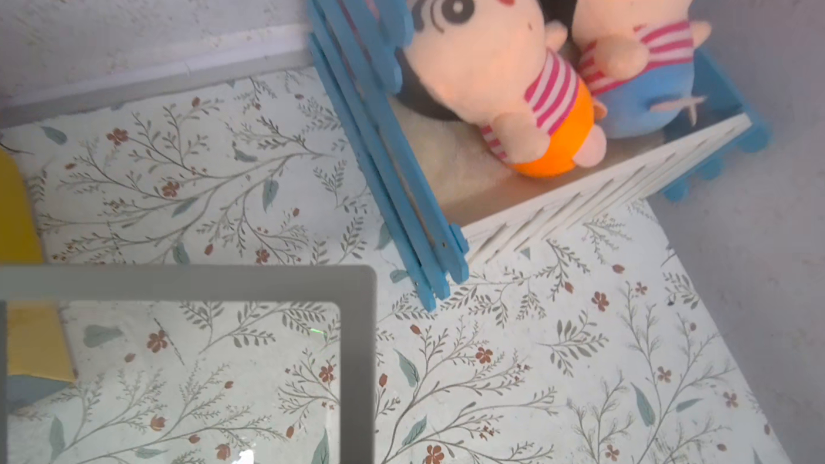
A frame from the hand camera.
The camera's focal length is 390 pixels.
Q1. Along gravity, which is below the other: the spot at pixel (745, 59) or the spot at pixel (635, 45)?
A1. It's the spot at pixel (745, 59).

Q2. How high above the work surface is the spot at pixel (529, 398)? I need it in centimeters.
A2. It's 0.0 cm up.

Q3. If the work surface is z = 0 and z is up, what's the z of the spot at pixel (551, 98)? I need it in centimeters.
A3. It's 11.9 cm up.

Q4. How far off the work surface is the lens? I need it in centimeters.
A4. It's 34.3 cm up.

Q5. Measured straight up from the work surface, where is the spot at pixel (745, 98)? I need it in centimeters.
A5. Its height is 9.7 cm.

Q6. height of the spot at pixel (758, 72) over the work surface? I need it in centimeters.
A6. It's 11.0 cm up.

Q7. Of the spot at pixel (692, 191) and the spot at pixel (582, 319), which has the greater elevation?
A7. It's the spot at pixel (692, 191).

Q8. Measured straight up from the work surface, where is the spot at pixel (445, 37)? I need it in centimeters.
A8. It's 14.6 cm up.

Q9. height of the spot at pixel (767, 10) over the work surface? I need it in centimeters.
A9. Its height is 13.4 cm.

